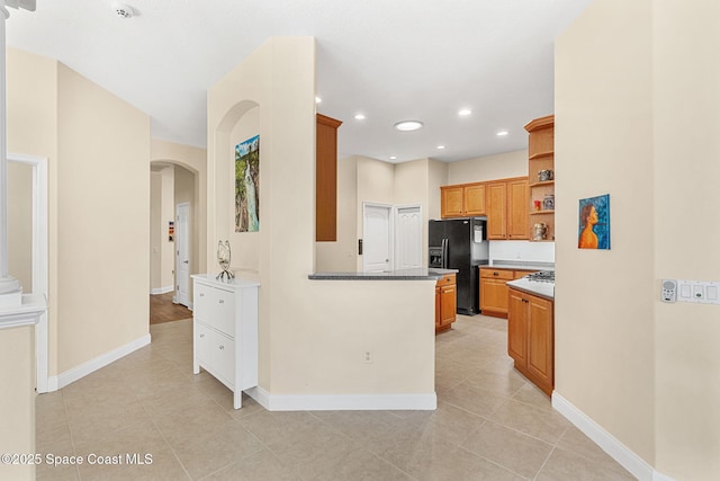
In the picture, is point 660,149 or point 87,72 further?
point 87,72

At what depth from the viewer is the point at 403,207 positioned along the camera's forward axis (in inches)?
274

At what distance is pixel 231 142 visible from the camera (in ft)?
11.9

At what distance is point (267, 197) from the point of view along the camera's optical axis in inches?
109

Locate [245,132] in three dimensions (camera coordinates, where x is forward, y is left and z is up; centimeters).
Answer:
(336, 112, 106)

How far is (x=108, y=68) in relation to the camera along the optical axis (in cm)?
316

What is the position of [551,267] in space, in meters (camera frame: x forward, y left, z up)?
(5.70, -3.20, -0.45)

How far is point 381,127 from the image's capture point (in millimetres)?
4797

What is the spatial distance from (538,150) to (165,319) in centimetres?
598

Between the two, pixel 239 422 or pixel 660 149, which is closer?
pixel 660 149

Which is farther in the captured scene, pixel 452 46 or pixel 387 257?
pixel 387 257

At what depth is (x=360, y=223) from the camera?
20.9 ft

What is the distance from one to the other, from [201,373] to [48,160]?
2398mm

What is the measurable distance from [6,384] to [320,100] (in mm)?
3406

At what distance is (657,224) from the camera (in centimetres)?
185

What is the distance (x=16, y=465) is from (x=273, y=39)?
2931mm

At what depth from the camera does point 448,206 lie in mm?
6684

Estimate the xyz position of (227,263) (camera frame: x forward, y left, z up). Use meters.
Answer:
(3.21, 1.24, -0.21)

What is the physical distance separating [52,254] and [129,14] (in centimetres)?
219

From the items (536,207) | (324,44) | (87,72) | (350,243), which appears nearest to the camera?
(324,44)

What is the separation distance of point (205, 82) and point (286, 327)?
2579 millimetres

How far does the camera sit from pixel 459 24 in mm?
2496

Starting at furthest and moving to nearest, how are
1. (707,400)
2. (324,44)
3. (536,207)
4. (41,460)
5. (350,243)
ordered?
(350,243) > (536,207) > (324,44) > (41,460) > (707,400)
